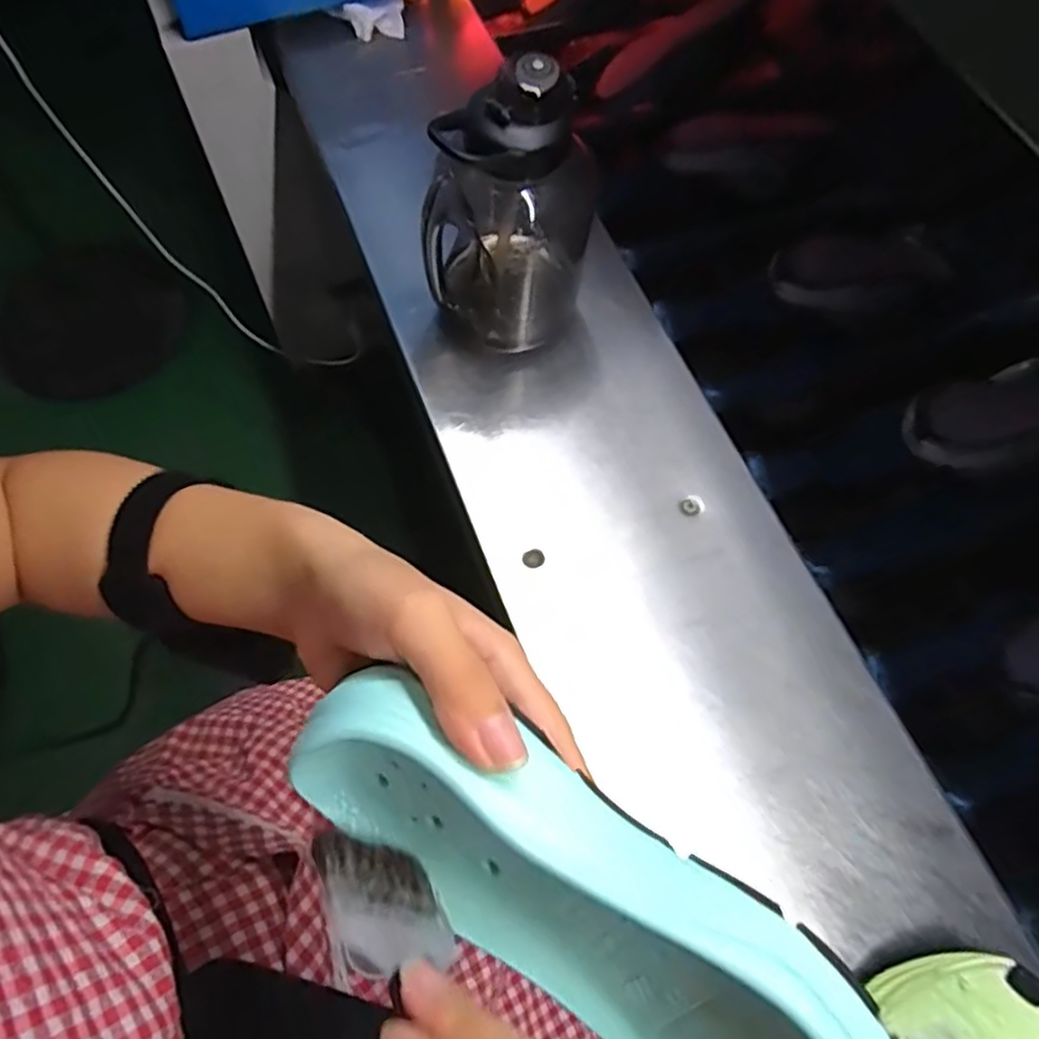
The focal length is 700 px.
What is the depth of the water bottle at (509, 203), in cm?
56.3
